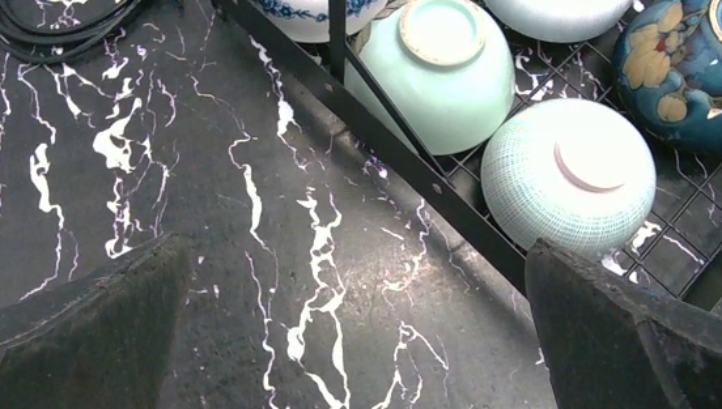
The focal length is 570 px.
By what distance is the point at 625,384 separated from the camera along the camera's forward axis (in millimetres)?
96

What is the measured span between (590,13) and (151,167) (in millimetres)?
327

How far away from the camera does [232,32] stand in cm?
43.8

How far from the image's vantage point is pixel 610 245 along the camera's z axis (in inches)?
13.51

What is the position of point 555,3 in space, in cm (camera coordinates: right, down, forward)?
(13.3, -13.8, 37.9)

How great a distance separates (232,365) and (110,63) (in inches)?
9.65

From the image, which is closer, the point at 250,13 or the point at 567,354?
the point at 567,354

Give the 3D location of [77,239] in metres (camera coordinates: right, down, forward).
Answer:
(-0.193, 0.024, 0.388)

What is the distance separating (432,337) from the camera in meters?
0.372

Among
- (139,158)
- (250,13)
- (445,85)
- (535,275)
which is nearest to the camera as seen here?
(535,275)

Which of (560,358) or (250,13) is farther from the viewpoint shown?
(250,13)

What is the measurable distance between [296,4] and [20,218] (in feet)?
0.792

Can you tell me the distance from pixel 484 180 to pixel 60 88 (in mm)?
319

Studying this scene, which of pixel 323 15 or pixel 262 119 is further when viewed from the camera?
pixel 262 119

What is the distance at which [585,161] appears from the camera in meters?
0.321

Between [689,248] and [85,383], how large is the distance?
404 millimetres

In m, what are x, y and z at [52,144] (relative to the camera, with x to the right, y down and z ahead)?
(-0.223, -0.044, 0.408)

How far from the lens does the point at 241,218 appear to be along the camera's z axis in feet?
1.292

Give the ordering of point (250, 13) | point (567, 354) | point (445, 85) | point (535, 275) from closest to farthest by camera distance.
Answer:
1. point (567, 354)
2. point (535, 275)
3. point (445, 85)
4. point (250, 13)

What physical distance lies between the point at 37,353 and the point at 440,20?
310 millimetres

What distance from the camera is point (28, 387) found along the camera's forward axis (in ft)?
0.264

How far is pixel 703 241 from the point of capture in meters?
0.394

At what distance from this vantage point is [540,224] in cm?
33.8
